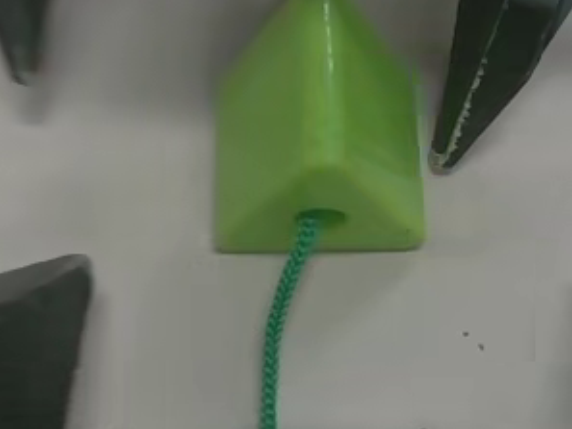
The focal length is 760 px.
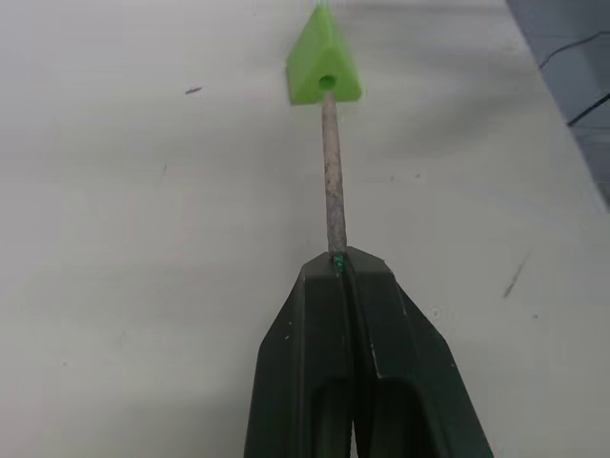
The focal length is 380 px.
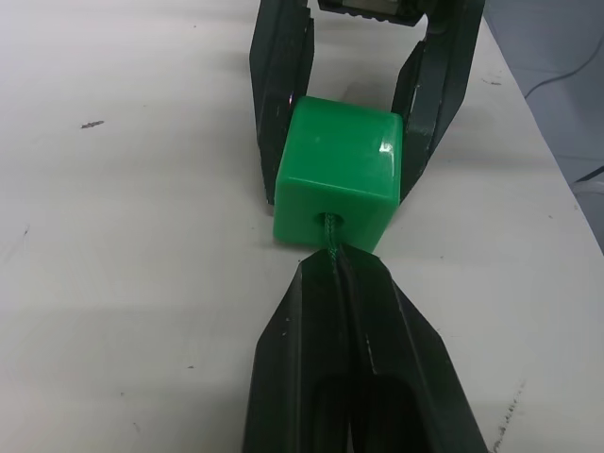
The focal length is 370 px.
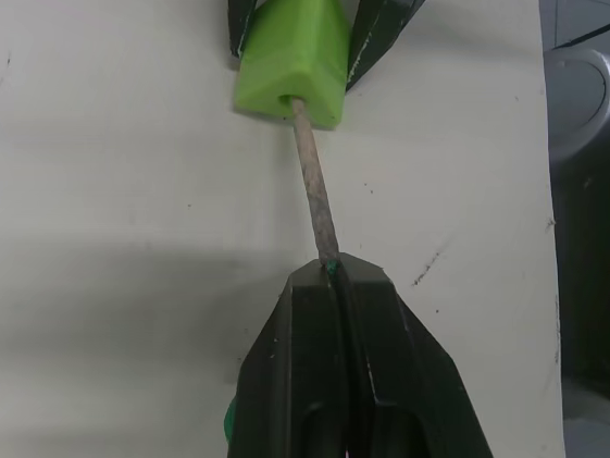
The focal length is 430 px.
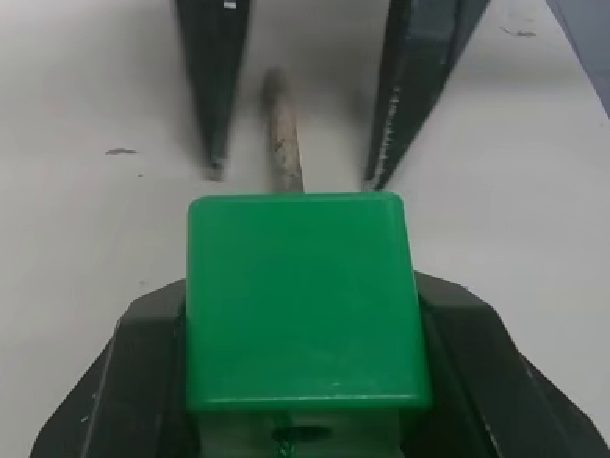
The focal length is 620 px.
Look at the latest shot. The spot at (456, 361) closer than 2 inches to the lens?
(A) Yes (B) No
B
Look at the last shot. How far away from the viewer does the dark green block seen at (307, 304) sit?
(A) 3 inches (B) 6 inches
A
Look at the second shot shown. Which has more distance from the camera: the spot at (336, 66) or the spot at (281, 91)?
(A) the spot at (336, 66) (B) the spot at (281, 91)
B
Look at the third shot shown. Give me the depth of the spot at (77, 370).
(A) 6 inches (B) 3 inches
B
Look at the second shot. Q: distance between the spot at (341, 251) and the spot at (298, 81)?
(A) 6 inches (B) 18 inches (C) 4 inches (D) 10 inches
C
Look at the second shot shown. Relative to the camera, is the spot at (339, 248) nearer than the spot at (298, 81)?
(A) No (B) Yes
B
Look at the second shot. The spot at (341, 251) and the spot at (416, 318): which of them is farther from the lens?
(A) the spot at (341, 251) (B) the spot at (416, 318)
A
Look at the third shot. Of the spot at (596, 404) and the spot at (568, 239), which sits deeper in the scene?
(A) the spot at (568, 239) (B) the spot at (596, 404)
A
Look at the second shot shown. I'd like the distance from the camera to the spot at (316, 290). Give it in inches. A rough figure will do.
3 inches
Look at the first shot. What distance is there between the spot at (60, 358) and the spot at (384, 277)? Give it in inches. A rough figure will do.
2 inches
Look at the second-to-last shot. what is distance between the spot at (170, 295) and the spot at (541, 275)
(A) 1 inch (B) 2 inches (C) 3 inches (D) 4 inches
D
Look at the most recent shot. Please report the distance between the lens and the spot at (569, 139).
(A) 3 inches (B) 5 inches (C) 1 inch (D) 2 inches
B
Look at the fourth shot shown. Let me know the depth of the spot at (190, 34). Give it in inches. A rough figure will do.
5 inches
